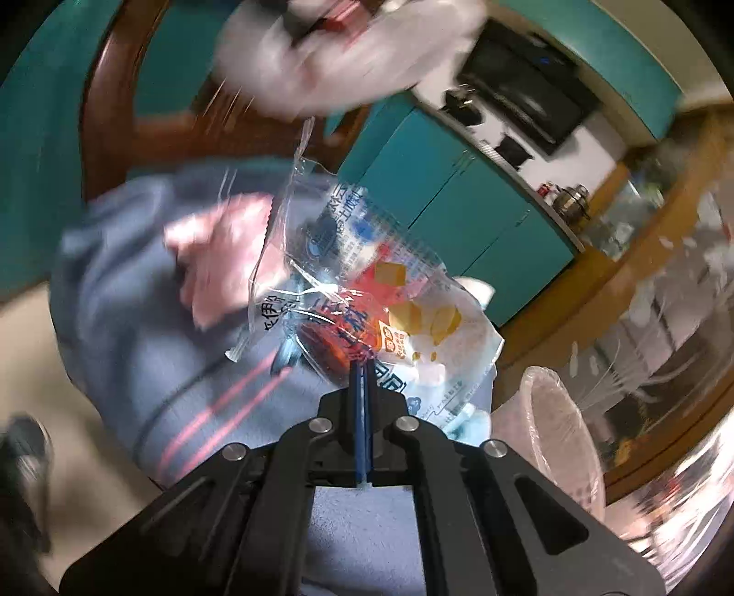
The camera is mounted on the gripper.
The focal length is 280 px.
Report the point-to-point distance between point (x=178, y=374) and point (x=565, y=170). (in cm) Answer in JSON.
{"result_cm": 224.1}
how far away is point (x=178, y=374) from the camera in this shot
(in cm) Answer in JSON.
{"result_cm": 14.2}
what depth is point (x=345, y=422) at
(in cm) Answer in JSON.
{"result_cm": 8.3}
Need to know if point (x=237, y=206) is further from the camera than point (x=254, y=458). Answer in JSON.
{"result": true}
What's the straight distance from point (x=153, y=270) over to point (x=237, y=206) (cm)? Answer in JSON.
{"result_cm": 8.4}
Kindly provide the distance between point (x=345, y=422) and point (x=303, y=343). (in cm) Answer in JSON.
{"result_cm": 6.5}
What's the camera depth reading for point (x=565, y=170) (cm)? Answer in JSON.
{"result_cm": 146.0}
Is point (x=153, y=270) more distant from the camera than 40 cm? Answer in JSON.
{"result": false}
